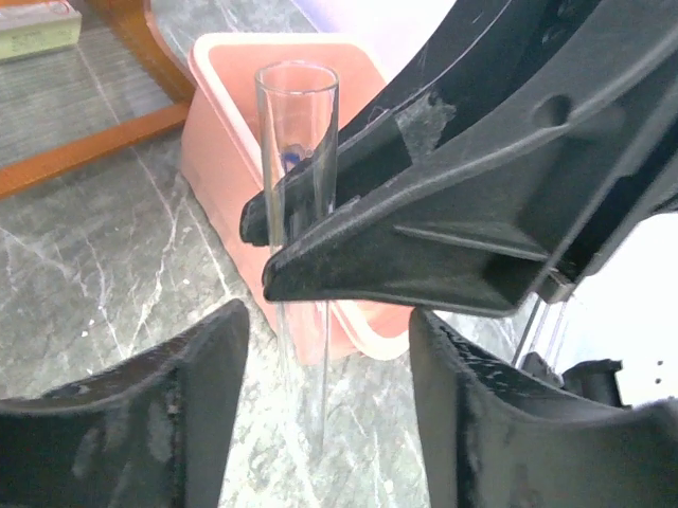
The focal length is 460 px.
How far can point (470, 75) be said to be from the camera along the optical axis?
130mm

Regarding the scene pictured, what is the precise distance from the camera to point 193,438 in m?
0.09

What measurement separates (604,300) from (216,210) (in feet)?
2.14

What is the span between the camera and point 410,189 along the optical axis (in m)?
0.11

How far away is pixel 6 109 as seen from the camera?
396 millimetres

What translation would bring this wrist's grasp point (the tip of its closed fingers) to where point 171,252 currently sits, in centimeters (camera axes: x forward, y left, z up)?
(27.4, 15.1, 2.0)

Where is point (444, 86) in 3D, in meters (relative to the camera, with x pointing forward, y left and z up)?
(0.129, -0.030, 0.047)

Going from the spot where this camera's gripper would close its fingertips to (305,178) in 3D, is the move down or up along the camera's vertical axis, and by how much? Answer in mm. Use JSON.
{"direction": "up", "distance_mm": 37}

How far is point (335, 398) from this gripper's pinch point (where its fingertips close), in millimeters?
322

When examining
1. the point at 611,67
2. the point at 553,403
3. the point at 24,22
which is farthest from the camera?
the point at 24,22

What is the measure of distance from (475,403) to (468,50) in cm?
9.7

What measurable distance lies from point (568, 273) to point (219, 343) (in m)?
0.10

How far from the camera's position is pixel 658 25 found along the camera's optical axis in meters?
0.09

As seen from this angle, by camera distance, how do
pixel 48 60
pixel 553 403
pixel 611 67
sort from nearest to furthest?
1. pixel 553 403
2. pixel 611 67
3. pixel 48 60

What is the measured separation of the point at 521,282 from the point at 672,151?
0.05m

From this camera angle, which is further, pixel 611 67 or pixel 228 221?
pixel 228 221

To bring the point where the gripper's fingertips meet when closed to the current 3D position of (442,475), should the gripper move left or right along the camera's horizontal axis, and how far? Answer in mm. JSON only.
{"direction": "right", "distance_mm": 25}

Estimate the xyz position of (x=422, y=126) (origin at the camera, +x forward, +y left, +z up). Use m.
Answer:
(0.134, -0.024, 0.037)

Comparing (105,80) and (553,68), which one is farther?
(105,80)

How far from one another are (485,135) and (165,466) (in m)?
0.10

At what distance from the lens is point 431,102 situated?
0.428ft

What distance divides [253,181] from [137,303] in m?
0.15

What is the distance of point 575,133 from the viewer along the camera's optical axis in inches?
4.39

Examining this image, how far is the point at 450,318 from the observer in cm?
58.6

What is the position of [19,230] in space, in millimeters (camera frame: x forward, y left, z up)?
(363, 253, 19)

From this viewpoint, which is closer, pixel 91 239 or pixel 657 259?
pixel 91 239

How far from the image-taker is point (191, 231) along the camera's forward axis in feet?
1.45
